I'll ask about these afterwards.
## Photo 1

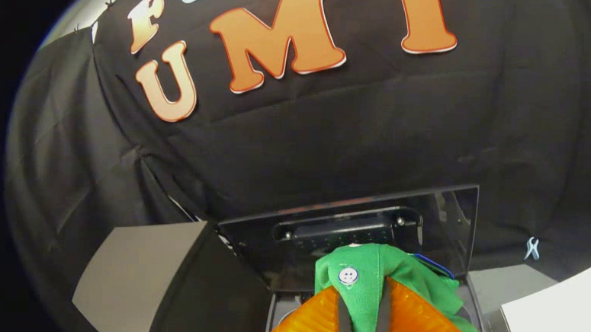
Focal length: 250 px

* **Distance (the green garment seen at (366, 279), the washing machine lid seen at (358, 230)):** 207 millimetres
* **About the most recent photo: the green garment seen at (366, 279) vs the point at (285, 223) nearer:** the green garment seen at (366, 279)
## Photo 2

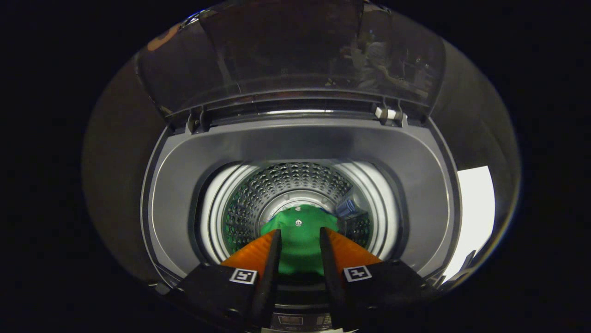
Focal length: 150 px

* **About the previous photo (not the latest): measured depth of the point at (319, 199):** 1001 millimetres
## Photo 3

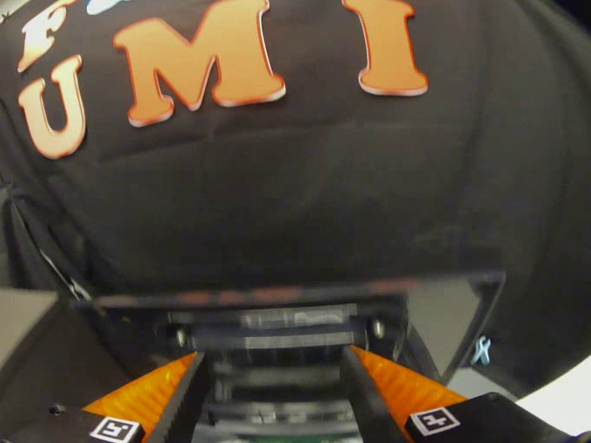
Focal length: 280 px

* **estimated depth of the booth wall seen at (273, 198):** 713 millimetres
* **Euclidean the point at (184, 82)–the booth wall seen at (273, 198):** 399 millimetres
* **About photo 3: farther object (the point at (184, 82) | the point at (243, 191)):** the point at (243, 191)
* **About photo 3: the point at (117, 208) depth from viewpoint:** 745 millimetres
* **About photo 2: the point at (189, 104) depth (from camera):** 138 millimetres
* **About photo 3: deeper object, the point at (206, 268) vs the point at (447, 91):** the point at (206, 268)
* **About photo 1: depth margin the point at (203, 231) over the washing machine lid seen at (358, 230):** 80 millimetres
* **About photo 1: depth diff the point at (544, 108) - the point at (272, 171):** -478 millimetres
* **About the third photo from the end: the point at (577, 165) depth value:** 468 millimetres
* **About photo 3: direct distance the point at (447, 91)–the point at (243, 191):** 597 millimetres
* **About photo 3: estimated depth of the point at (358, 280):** 837 millimetres
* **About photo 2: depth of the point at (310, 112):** 167 millimetres
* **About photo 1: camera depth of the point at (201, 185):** 1223 millimetres
